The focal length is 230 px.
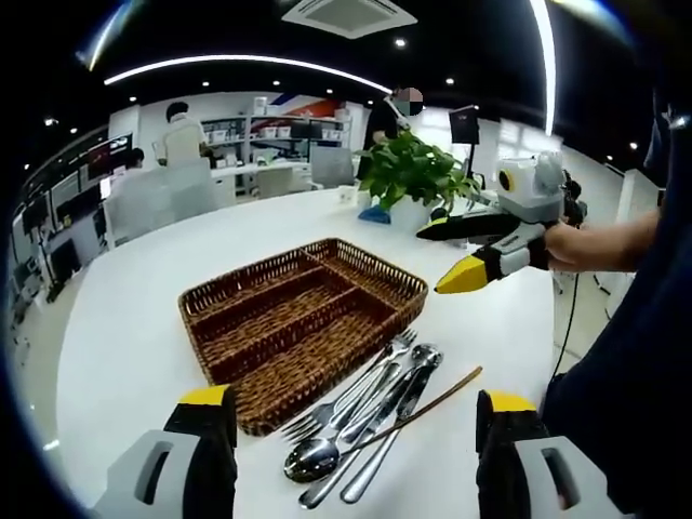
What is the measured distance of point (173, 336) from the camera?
0.877 ft

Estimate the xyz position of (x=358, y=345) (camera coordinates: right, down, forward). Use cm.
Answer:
(0.0, 7.4, 25.4)

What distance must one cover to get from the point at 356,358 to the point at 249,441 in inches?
6.37

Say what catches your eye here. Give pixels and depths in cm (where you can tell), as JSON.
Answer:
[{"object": "white tabletop", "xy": [130, 347]}, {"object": "brown wicker tray", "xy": [255, 268], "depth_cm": 38.0}, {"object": "thin wooden stick", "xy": [440, 399], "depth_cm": 24.7}, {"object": "potted green plant", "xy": [411, 173], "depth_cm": 56.2}]

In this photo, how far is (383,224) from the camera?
0.77 meters

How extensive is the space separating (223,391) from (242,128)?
14.418ft

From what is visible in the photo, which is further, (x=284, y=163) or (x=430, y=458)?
(x=284, y=163)

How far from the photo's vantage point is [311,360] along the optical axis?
0.28 metres

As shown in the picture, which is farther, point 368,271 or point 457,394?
point 368,271

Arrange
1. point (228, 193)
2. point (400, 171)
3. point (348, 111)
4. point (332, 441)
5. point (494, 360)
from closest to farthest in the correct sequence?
point (332, 441)
point (494, 360)
point (400, 171)
point (228, 193)
point (348, 111)

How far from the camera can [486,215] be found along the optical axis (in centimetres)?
23.5

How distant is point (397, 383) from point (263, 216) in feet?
2.35

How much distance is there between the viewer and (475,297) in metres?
0.45

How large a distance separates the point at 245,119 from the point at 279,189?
202.9 centimetres

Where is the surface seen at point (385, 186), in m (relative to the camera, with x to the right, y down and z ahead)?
(0.078, -0.273, 0.622)

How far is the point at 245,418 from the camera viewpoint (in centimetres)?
15.7

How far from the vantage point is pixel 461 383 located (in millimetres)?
268

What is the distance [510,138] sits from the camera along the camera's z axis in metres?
3.28
